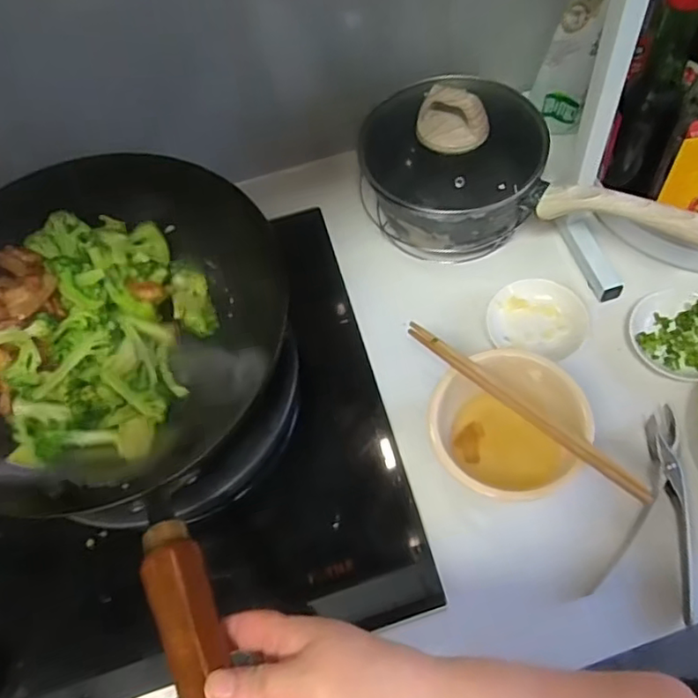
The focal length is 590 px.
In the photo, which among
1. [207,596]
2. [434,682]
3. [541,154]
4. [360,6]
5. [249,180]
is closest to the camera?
[434,682]

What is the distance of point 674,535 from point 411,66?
0.54m

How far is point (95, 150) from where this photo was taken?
0.65 m

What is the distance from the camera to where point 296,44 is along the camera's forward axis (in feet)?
2.16

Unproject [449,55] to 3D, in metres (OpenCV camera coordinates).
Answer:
(0.110, -0.318, 0.629)

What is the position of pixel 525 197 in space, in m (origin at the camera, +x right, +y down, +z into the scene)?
(0.171, -0.146, 0.558)

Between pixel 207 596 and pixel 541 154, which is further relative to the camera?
pixel 541 154

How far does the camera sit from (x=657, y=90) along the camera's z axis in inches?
20.02

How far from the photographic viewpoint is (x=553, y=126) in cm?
68.1

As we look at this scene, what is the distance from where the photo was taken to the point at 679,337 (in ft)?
1.80

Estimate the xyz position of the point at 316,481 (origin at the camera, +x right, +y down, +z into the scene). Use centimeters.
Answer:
(-2.7, 11.9, 54.0)

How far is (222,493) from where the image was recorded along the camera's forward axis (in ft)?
1.60

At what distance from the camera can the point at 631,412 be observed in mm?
531

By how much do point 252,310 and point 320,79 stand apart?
308mm

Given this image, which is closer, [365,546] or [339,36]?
[365,546]

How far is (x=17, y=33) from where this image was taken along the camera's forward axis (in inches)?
24.70

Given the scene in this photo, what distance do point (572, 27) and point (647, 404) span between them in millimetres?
410

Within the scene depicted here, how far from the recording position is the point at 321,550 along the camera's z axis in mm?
516

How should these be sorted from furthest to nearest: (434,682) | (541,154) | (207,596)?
(541,154) > (207,596) > (434,682)

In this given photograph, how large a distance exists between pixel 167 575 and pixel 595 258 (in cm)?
47.9

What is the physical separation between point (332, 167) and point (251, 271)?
245 mm

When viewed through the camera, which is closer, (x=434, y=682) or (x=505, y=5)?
(x=434, y=682)

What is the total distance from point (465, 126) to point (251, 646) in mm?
453
